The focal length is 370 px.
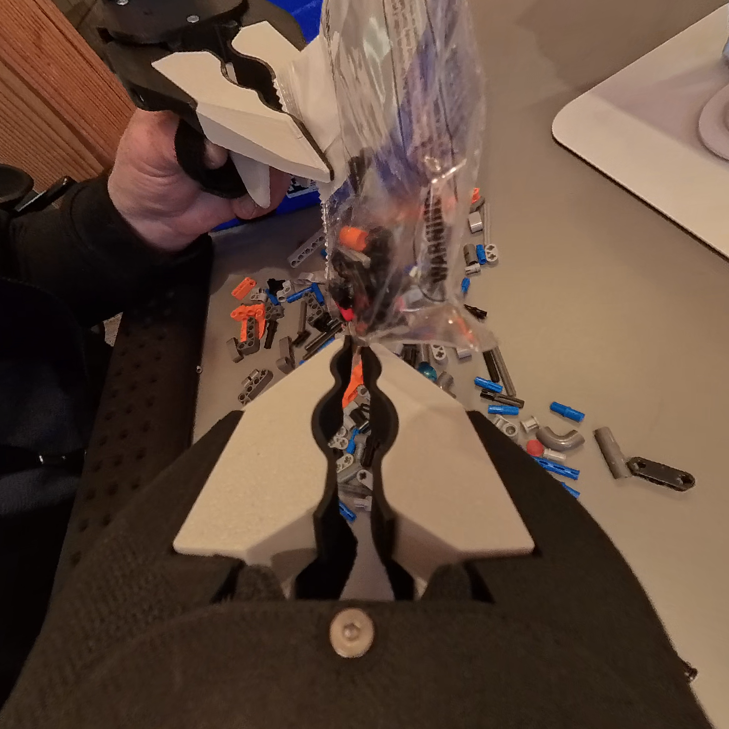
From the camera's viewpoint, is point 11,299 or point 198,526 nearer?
point 198,526

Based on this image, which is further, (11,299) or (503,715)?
(11,299)

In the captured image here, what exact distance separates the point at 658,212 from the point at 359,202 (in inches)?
8.62

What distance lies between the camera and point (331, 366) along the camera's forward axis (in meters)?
0.113

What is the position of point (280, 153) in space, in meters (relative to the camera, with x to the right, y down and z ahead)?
(-0.036, -0.088, 0.158)

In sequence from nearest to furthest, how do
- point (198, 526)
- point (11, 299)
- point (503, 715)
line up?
point (503, 715), point (198, 526), point (11, 299)

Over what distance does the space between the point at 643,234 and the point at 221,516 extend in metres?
0.270

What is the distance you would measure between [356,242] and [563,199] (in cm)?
21.6

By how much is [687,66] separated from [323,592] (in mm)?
414

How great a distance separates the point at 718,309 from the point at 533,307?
85mm

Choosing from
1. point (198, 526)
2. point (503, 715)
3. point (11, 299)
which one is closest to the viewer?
point (503, 715)

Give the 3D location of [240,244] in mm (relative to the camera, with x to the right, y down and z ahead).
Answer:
(-129, -122, 384)

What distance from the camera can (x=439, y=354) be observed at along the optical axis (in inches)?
9.33

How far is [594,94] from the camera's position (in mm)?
287

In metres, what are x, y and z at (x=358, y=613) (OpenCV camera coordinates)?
(-0.001, 0.035, 0.051)

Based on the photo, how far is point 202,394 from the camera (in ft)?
1.005

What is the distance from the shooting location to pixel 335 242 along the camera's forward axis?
0.122 meters

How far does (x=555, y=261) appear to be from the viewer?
0.791ft

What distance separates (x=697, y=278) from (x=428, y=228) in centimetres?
19.6

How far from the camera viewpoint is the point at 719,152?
0.225 m

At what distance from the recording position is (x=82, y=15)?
8.929 ft

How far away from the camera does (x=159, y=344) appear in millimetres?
323
